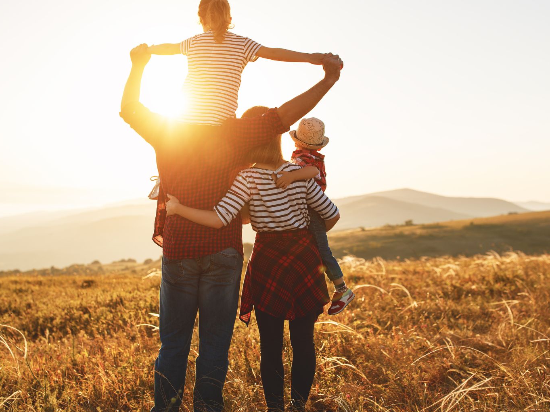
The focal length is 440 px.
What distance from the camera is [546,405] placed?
3124 mm

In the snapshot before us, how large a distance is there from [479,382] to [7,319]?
263 inches

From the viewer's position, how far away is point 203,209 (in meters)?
3.02

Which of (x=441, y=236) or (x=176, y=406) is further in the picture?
(x=441, y=236)

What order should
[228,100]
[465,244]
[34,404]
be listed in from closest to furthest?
[228,100] < [34,404] < [465,244]

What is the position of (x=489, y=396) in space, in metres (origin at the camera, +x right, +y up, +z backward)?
(1.74, -1.55, -3.43)

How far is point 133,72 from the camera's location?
3303 mm

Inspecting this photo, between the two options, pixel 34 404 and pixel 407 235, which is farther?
pixel 407 235

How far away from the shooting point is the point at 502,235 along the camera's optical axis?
48107 millimetres

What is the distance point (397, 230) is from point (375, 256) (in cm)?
1465

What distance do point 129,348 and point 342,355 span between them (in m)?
2.39

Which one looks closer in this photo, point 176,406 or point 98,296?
point 176,406

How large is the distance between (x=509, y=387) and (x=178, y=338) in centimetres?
263

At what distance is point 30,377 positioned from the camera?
4421 mm

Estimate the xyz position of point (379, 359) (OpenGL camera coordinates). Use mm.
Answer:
(1056, -1550, -4372)

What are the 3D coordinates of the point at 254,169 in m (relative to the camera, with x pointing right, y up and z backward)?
(-0.14, 0.26, -3.25)

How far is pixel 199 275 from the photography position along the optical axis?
10.0 ft

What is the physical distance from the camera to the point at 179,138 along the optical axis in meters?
3.06

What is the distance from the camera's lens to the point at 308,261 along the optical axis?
3.39 meters

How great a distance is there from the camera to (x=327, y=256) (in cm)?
380

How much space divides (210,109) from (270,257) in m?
1.16

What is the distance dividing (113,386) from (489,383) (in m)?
3.36

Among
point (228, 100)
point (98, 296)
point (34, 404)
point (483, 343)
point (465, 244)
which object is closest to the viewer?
point (228, 100)
